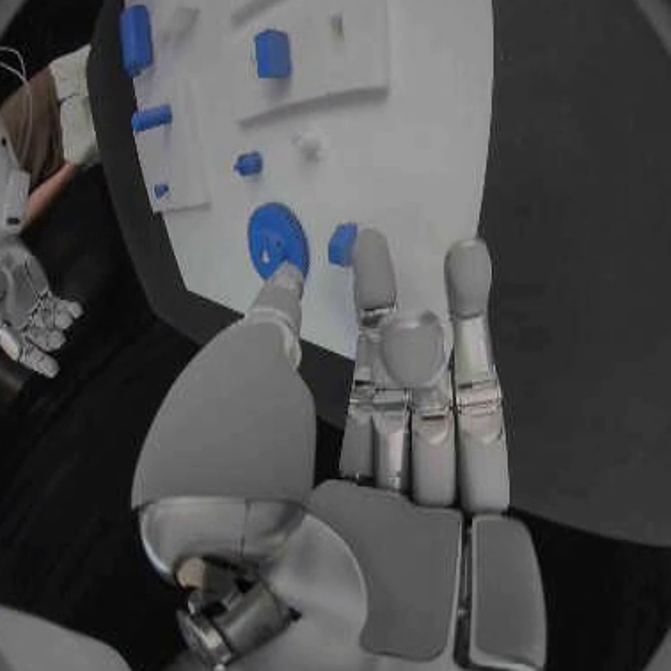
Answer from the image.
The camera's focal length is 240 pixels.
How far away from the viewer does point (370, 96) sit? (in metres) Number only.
0.104
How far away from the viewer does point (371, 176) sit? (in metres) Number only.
0.128
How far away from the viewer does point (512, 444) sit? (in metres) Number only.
0.165
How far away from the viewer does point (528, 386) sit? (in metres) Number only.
0.136
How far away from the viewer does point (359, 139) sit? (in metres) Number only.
0.119
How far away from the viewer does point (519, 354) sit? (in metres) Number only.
0.131
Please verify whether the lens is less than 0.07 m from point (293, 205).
No
